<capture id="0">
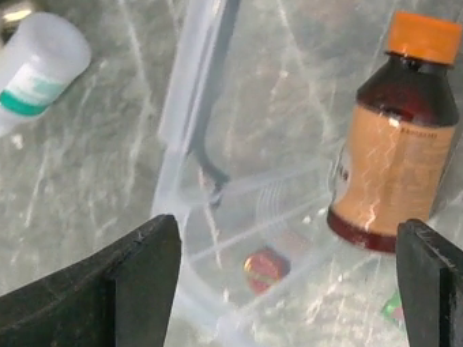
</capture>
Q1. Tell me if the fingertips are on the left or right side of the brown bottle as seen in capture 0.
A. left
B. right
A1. A

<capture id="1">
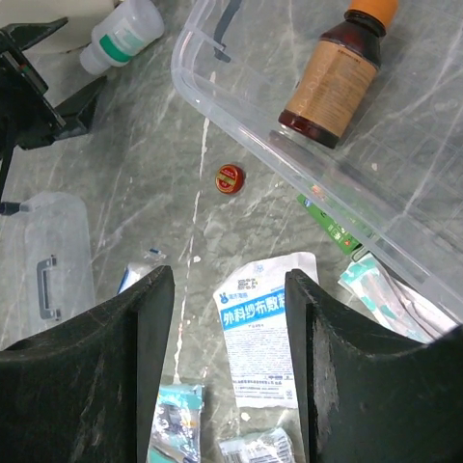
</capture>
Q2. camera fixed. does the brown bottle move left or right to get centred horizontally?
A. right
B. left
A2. B

